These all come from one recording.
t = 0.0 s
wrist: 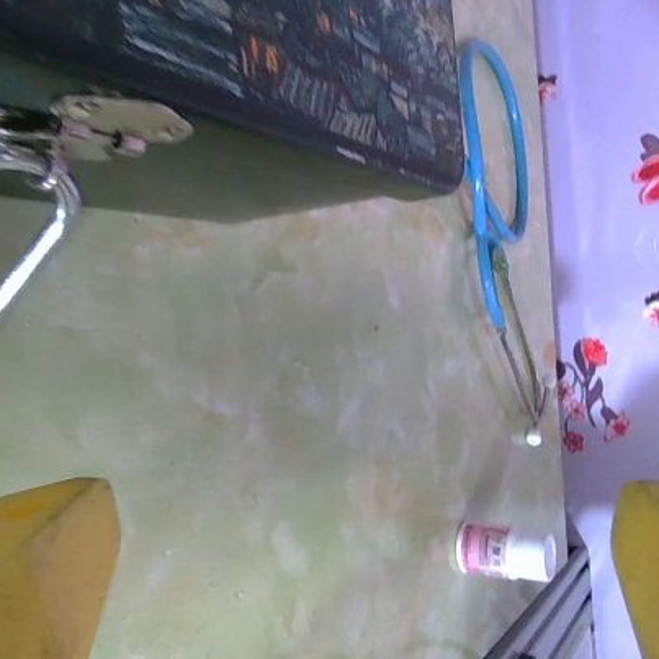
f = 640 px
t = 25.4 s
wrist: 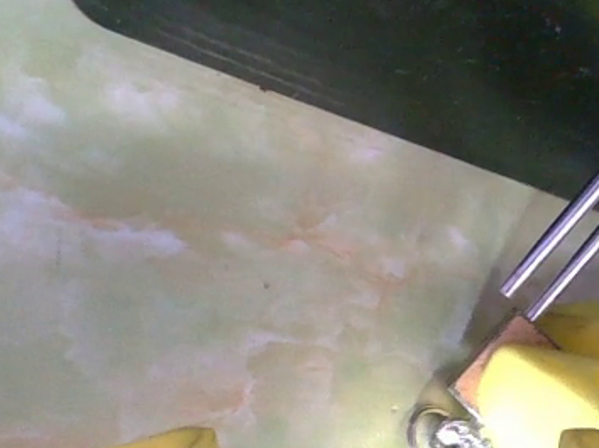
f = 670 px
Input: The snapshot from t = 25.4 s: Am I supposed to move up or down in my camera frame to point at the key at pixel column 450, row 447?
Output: down
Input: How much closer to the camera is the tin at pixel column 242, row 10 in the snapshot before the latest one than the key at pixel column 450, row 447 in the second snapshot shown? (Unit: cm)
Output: 5.5cm
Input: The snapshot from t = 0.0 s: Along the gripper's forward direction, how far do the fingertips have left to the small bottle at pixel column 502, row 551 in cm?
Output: 16.8cm
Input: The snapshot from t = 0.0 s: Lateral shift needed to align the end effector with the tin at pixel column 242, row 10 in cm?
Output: left by 2.2cm
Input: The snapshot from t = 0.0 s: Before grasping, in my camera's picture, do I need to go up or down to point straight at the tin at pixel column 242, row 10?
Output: up
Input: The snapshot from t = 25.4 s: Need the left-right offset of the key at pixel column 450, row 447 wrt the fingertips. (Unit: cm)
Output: right by 1.6cm
